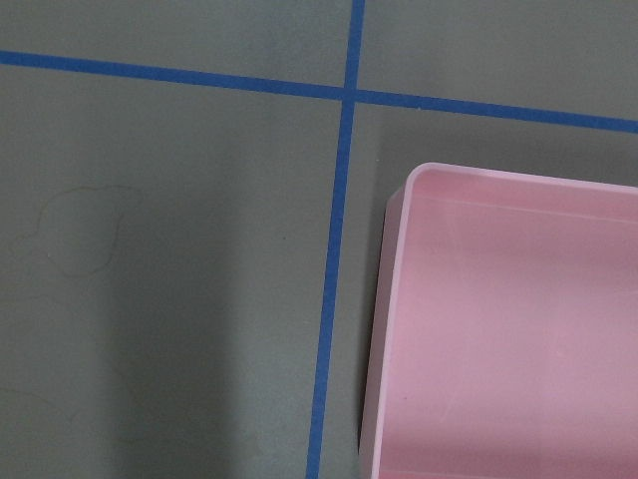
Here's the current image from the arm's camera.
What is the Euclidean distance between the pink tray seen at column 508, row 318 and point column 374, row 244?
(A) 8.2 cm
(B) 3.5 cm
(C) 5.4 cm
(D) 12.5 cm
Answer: (D) 12.5 cm
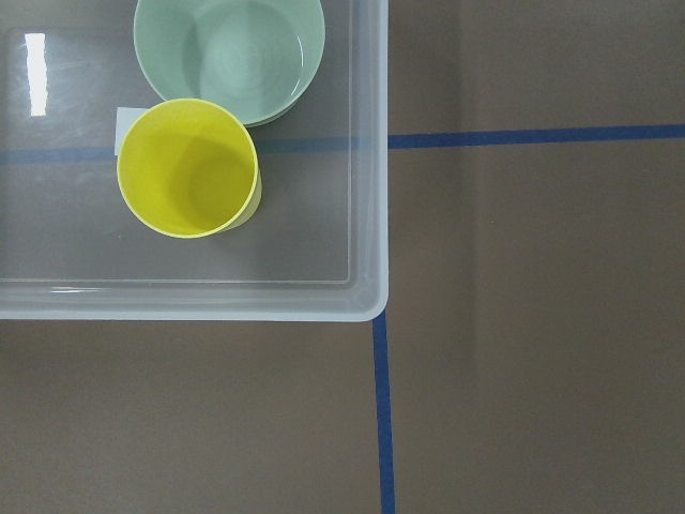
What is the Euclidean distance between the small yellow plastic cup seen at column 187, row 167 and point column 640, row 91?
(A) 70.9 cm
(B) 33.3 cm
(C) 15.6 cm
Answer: (B) 33.3 cm
